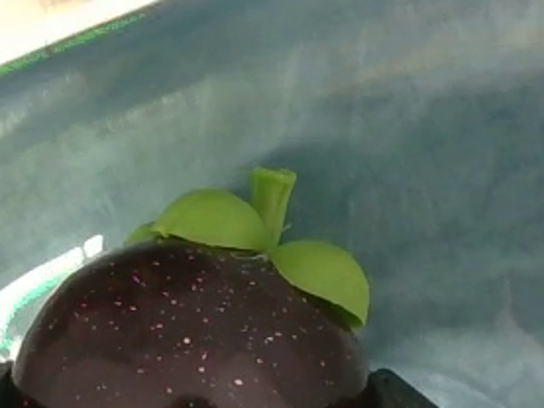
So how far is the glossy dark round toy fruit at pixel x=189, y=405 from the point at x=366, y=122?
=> 6.9 cm
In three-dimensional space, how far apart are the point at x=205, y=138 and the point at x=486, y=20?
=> 5.8 cm
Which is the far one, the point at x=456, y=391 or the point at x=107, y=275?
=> The point at x=456, y=391
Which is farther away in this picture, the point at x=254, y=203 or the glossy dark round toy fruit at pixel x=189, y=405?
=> The point at x=254, y=203
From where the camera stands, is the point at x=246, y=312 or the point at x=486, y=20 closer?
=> The point at x=246, y=312
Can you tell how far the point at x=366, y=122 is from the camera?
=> 15.5 cm
